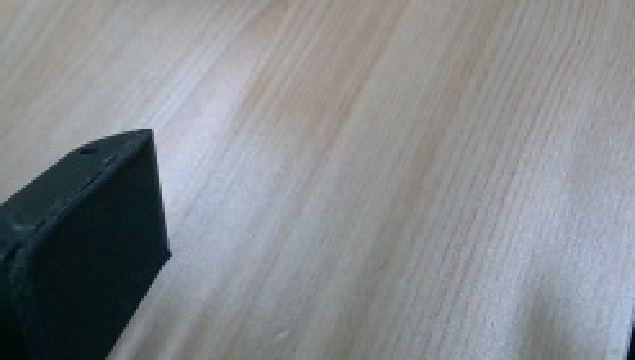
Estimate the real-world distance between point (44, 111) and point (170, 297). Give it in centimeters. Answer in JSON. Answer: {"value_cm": 7.5}
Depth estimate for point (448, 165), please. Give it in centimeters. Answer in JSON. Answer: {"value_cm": 14.9}
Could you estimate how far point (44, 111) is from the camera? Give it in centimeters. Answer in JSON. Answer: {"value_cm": 17.6}
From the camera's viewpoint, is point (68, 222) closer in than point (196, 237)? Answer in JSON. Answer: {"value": true}
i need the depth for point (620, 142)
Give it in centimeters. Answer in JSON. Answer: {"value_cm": 14.4}
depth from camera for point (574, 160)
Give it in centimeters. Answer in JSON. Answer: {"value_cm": 14.4}
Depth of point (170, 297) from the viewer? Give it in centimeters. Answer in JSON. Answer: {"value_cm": 14.5}
